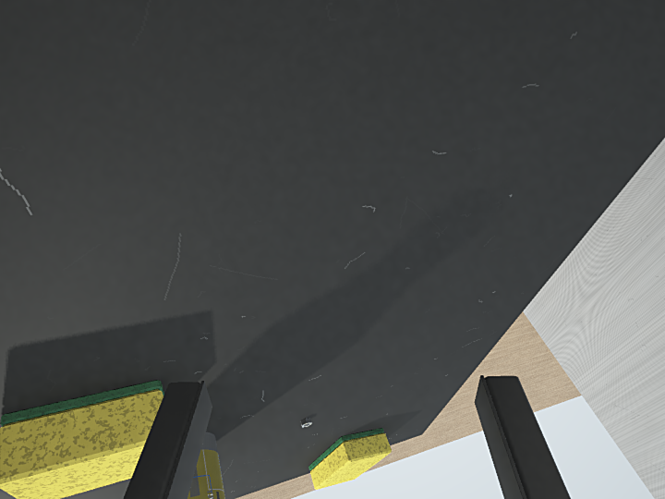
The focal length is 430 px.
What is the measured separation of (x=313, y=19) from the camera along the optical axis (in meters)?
0.137

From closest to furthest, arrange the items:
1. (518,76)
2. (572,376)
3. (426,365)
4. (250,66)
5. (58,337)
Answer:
(250,66), (518,76), (58,337), (426,365), (572,376)

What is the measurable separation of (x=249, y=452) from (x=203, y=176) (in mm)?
371

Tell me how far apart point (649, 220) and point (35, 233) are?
68.5 centimetres

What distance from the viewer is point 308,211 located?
7.97 inches

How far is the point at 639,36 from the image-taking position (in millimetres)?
188

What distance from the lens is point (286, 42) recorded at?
0.139 meters

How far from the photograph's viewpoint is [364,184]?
20.1 centimetres

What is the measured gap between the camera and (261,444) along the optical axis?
444mm

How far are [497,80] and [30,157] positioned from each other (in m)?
0.177

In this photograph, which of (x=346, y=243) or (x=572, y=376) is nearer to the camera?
(x=346, y=243)

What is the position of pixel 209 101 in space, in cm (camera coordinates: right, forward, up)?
(-4.2, 14.6, 5.0)

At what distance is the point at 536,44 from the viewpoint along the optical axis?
0.173 m

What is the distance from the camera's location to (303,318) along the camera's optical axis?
0.907ft

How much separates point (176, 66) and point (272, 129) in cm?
4.0

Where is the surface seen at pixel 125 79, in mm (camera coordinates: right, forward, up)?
(-63, 132, 52)

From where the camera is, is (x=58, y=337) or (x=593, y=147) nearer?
(x=58, y=337)

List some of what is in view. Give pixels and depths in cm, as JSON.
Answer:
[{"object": "nut", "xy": [306, 422], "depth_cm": 42.2}, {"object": "sponge", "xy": [77, 442], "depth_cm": 24.3}]
